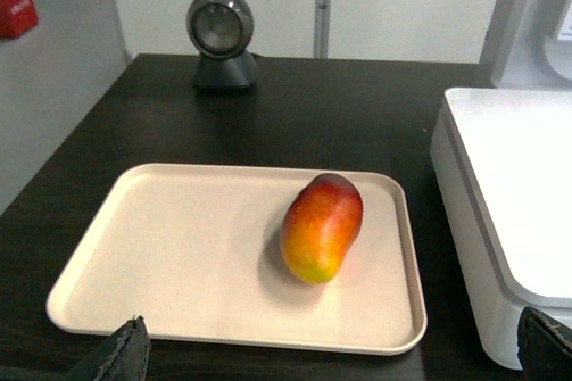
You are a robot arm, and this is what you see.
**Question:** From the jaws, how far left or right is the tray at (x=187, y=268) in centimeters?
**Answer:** Left 9.8 cm.

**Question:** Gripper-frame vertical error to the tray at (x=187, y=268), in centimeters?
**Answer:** Down 17.6 cm.

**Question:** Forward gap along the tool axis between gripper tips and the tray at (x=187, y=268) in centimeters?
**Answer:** Around 25.6 cm.

